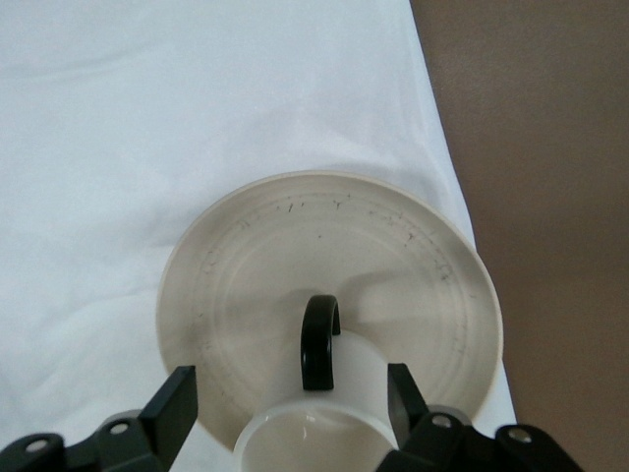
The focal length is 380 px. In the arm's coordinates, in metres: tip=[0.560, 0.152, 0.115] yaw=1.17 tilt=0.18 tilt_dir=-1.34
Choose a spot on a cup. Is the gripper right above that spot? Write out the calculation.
Cup: pixel (319, 418)
Where the gripper would land: (304, 339)
Gap right in the picture ≈ 0.002 m
Gap up in the picture ≈ -0.084 m
Picture right, in the arm's axes = (cos(yaw), sin(yaw)) = (cos(1.17), sin(1.17)) = (0.390, 0.921)
Picture up, in the arm's axes = (-sin(yaw), cos(yaw)) = (-0.921, 0.390)
Move = gap right × picture right + gap up × picture up = 0.002 × (0.390, 0.921) + (-0.084) × (-0.921, 0.390) = (0.078, -0.031) m
Goal = tip + move = (0.560, 0.152) + (0.078, -0.031) = (0.638, 0.121) m
Length of the move = √(0.078² + (-0.031)²) = 0.084 m
Lined up (within 0.02 m)? 0.084 ≥ 0.02, so no
